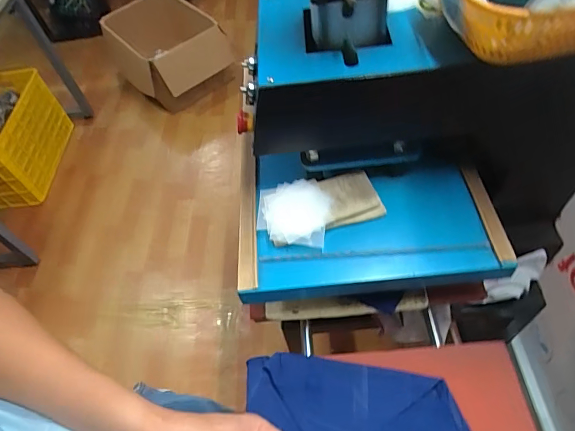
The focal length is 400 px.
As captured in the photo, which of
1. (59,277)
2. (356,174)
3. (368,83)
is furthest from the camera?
(59,277)

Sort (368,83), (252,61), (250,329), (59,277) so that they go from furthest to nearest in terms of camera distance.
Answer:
(59,277), (250,329), (252,61), (368,83)

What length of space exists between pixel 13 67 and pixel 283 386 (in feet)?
7.789

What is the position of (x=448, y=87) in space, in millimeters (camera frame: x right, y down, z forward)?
(219, -175, 543)

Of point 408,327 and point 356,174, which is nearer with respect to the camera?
point 356,174

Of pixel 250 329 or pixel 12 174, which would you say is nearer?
pixel 250 329

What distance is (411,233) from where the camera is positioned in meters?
0.621

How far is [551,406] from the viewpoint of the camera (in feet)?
3.414

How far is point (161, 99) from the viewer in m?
2.210

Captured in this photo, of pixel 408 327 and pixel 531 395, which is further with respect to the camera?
pixel 531 395

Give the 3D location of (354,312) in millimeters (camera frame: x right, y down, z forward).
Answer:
(113, 162, 667)

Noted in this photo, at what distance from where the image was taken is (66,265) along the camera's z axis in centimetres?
183.9

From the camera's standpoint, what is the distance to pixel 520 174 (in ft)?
2.305

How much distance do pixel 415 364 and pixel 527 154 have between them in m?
0.393

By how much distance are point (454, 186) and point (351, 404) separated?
38.7 centimetres

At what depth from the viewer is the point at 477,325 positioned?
883 millimetres

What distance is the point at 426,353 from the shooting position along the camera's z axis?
0.627 metres

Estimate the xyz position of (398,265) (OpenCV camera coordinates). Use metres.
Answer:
(0.165, 0.074, 0.593)

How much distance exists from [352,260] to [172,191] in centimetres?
145.3

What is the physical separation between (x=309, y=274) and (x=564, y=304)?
2.658 ft

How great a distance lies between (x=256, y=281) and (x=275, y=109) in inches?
9.85

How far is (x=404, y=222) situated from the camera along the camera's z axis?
0.636 m

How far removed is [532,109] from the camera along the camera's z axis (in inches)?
23.26
